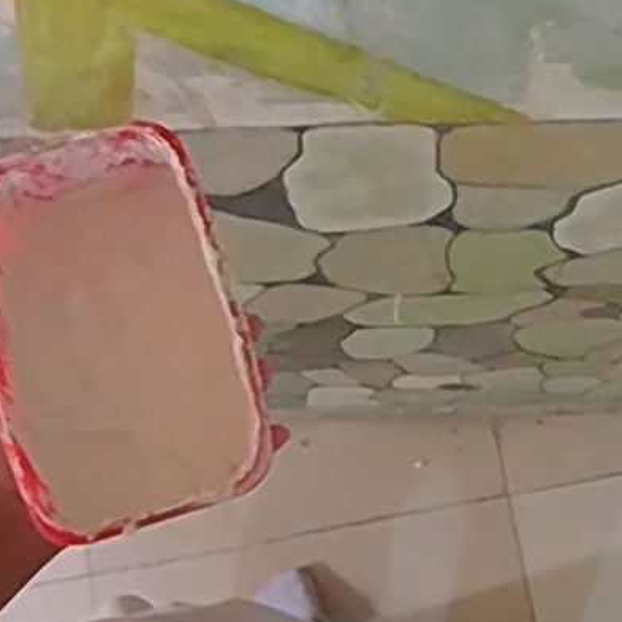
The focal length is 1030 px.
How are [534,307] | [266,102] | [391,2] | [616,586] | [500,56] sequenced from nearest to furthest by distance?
[391,2], [500,56], [266,102], [534,307], [616,586]

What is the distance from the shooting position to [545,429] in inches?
58.44

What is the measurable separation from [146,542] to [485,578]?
19.24 inches

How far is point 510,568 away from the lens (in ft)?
4.819

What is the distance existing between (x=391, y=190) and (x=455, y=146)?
74mm

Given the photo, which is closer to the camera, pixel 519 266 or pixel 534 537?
pixel 519 266

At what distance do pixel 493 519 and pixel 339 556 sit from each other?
0.746 feet

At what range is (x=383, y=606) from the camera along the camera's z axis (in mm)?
1469

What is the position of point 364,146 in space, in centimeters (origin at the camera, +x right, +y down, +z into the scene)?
(3.2, -9.8, 61.2)

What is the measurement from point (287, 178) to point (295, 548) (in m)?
0.933

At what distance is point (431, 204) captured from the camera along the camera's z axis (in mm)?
720

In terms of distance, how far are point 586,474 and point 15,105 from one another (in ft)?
3.730

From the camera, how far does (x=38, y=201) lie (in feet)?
1.533

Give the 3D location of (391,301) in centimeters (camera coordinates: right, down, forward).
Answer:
(7.6, -0.9, 95.9)

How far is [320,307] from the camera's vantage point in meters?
0.970

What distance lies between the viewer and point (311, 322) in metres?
1.004

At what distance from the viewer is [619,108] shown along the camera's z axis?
1.849 ft

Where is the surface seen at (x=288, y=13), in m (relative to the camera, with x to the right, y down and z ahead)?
(-0.010, -0.134, 0.464)

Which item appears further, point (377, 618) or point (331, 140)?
point (377, 618)

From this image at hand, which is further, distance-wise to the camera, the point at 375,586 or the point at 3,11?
the point at 375,586

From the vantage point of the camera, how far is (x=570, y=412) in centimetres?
149.4

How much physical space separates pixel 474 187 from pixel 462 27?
22.2cm

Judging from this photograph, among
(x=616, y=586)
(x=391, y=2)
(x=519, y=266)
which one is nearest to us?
(x=391, y=2)
